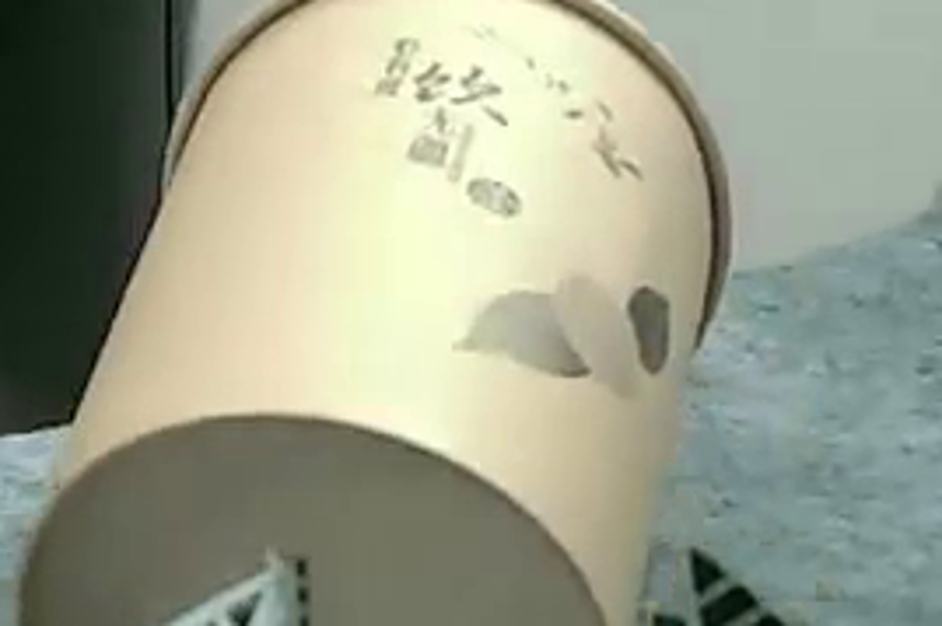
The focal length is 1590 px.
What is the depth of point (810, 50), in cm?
43.3
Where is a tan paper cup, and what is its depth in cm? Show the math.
Position in the image: (421, 295)
Edges: (120, 314), (651, 501)
Size in the image = √((651 - 120)² + (501 - 314)²) = 563 px
Real size ≈ 5.1 cm
Depth = focal length · real size / size in the image = 1590 · 5.1 / 563 = 14.4 cm
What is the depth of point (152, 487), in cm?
12.9
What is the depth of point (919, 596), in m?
0.186
